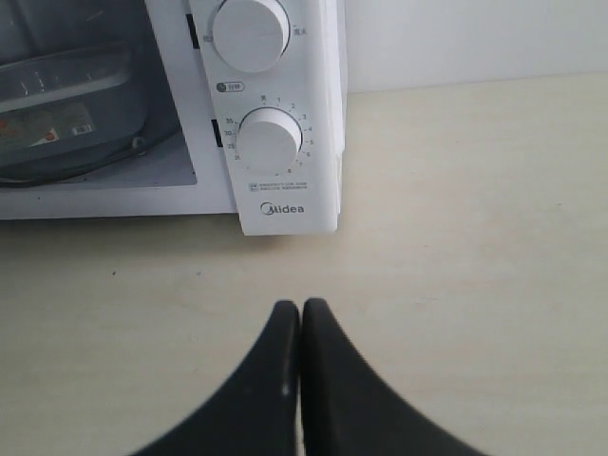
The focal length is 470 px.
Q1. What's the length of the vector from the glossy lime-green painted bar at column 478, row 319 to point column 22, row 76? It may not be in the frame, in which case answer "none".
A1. none

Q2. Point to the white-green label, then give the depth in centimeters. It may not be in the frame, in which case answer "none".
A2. none

